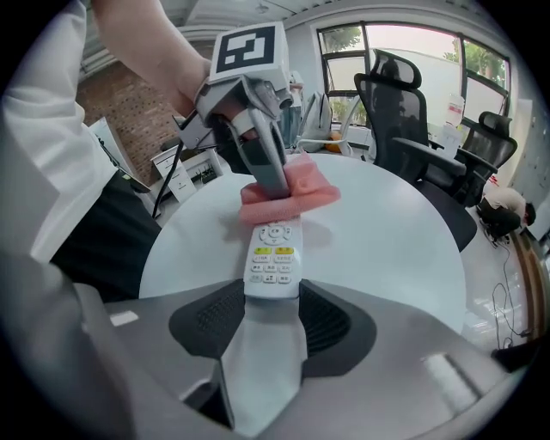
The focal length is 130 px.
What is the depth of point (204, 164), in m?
2.011
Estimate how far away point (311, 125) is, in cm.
79.0
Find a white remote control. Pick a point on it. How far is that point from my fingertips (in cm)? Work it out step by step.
Where the fingertips would meet: pixel (267, 277), depth ≈ 10.7 cm
White remote control: pixel (273, 254), depth ≈ 11.7 cm
Forward = object depth − fingertip depth = 11.7 − 10.7 = 1.0 cm
Right of the fingertips ≈ 0.6 cm
Down from the fingertips ≈ -1.7 cm
Total distance = √(forward² + right² + down²) = √(1.0² + 0.6² + (-1.7)²) = 2.1 cm
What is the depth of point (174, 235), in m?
0.191
